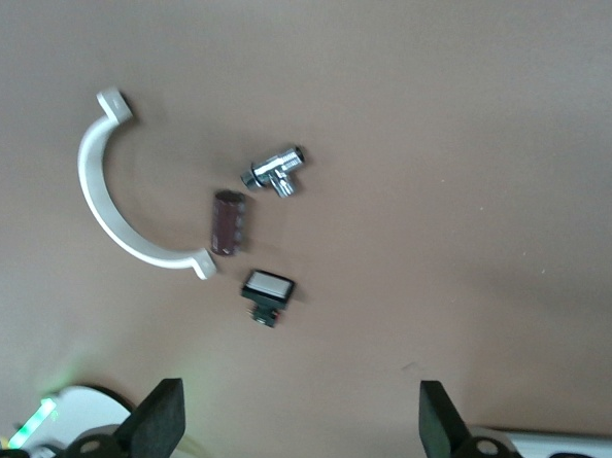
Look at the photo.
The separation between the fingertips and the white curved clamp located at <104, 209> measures 14.1 inches.
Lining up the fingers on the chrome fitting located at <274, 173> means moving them 1.4 inches to the left and 4.5 inches up.
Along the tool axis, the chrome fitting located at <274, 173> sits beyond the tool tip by 8.0 inches.
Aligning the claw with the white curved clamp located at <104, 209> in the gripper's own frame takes 8.9 inches to the left and 3.3 inches up.
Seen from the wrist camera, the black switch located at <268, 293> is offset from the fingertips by 1.9 inches to the left.
